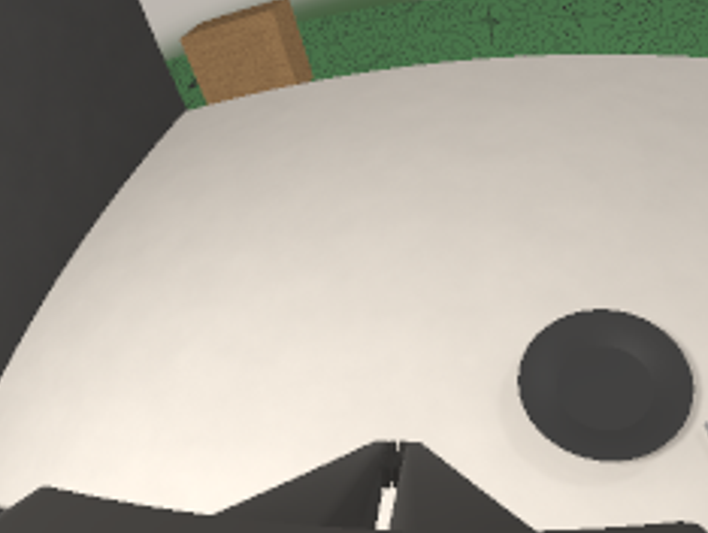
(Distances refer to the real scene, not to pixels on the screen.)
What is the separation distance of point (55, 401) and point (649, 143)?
88.5cm

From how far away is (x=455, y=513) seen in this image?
0.240 feet

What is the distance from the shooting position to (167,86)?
3.671ft

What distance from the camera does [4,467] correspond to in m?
0.535

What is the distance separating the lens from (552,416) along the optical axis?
15.11 inches

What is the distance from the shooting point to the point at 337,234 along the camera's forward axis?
25.65 inches

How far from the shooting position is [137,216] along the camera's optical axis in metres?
0.861

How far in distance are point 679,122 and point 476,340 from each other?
0.515m

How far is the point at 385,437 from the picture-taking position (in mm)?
428

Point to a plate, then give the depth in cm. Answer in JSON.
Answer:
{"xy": [606, 386], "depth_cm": 39.5}

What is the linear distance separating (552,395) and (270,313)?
0.323 metres

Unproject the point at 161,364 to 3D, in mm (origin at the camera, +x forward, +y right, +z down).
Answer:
(575, -231, 110)

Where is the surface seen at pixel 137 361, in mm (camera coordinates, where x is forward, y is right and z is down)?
(592, -271, 109)

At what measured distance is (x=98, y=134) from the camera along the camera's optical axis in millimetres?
913
